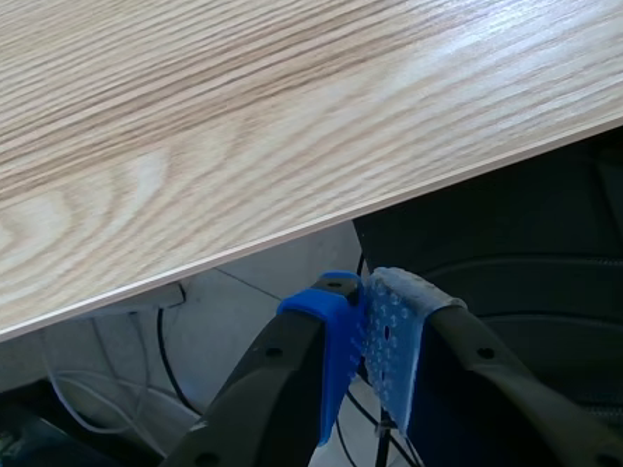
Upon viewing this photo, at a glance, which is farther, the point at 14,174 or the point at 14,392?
the point at 14,392

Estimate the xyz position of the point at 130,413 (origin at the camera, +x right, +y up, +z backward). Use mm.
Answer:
(-300, -300, -899)

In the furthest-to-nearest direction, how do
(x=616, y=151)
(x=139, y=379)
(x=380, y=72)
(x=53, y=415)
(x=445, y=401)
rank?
(x=139, y=379) → (x=53, y=415) → (x=616, y=151) → (x=380, y=72) → (x=445, y=401)

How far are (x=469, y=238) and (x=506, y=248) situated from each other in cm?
2.4

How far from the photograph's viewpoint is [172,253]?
0.15 meters

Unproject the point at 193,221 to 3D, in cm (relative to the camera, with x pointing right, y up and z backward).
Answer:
(-3.2, 0.3, -15.4)

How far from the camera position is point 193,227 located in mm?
153

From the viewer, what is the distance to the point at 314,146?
15.0 centimetres

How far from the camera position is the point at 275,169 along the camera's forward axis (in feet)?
0.49

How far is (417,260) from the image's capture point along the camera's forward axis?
36.8cm

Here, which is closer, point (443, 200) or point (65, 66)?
point (65, 66)

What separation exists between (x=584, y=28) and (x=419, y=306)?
9.0cm

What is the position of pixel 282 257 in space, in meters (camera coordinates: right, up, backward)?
(-0.047, -0.040, -0.884)

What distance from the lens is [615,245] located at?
13.63 inches

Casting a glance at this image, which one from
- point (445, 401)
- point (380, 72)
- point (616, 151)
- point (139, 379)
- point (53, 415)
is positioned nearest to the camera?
point (445, 401)

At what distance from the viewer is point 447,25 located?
14.6 centimetres

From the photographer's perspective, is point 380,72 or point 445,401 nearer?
point 445,401

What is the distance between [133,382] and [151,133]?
832mm

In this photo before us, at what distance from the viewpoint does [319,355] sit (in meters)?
0.10

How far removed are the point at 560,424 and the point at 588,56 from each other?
10.6 centimetres

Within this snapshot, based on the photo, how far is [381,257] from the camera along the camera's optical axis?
372 millimetres

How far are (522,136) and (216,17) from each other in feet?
0.29

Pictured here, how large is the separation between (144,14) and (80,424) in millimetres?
817
